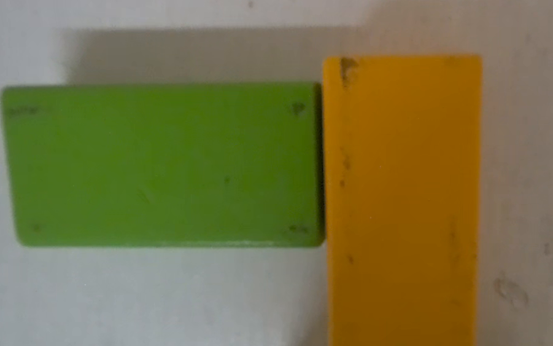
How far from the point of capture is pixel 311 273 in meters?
0.10

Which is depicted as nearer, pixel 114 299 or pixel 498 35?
pixel 498 35

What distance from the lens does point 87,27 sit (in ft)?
0.33

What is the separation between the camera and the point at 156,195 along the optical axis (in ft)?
0.27

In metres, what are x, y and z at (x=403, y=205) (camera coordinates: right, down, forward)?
(0.022, 0.005, 0.069)

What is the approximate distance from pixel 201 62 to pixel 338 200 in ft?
0.14

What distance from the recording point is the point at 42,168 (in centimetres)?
8.8

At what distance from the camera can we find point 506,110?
0.262ft

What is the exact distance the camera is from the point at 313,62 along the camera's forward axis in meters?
0.09

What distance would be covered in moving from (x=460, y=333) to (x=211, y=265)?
0.06 metres

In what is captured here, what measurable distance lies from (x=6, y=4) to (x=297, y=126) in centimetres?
6.9

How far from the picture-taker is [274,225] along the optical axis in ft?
0.26

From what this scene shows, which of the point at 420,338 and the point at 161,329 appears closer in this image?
the point at 420,338

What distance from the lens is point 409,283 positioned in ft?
0.23

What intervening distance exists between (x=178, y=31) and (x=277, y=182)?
0.130 ft

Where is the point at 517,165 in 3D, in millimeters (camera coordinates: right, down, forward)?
(52, -2, 80)

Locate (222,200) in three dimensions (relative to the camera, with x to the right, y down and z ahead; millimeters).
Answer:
(-9, 5, 80)

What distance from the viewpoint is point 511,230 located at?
81 mm

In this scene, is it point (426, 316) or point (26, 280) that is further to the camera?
point (26, 280)

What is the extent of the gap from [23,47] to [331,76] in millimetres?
69
